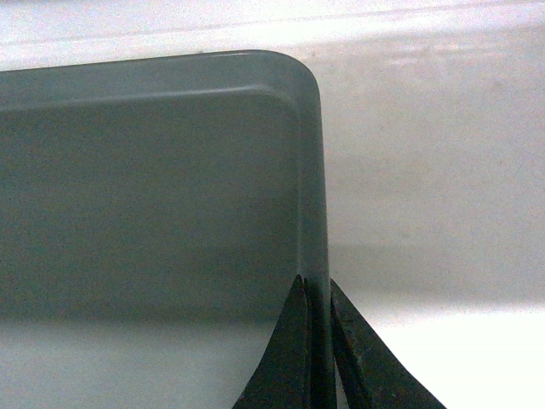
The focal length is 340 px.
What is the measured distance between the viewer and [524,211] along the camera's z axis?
172 millimetres

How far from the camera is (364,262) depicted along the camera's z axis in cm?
15.7

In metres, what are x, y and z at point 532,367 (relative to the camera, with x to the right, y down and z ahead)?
(0.097, 0.060, 0.130)

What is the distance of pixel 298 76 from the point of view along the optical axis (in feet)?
0.527

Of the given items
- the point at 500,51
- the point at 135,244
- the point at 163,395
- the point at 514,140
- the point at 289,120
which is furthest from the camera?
the point at 500,51

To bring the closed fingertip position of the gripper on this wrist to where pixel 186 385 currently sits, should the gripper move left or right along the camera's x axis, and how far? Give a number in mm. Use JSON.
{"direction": "left", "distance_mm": 35}

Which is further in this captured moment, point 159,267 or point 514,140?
point 514,140

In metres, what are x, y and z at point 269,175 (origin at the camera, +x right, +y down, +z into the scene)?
(-0.003, -0.013, 0.128)

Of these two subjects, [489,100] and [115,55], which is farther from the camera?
[115,55]

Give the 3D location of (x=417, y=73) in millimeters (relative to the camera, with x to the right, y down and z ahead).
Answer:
(102, -101, 248)

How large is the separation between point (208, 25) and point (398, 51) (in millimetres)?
156

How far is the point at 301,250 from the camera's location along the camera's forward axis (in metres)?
0.117

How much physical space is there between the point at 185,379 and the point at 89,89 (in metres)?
0.151

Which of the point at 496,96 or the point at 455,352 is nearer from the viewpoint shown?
the point at 455,352

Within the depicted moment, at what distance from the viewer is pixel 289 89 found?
0.156 meters

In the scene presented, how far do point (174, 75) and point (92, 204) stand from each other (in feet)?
0.244

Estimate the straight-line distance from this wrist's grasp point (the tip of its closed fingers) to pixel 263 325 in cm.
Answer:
1.8

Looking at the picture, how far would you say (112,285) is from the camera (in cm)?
11.2

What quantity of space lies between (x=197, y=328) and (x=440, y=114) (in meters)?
0.203

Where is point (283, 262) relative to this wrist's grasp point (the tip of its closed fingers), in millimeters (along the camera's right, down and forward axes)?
(-7, -6, 12)

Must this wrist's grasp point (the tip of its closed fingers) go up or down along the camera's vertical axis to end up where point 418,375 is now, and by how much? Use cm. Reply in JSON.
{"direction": "down", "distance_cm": 4.0}

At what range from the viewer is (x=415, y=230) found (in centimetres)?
17.0

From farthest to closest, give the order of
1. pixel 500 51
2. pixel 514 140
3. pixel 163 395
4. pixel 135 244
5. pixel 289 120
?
1. pixel 500 51
2. pixel 514 140
3. pixel 289 120
4. pixel 135 244
5. pixel 163 395

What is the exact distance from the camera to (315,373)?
0.090 m

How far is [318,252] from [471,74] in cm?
20.9

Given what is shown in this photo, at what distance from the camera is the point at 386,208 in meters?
0.179

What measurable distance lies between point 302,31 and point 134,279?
0.246 metres
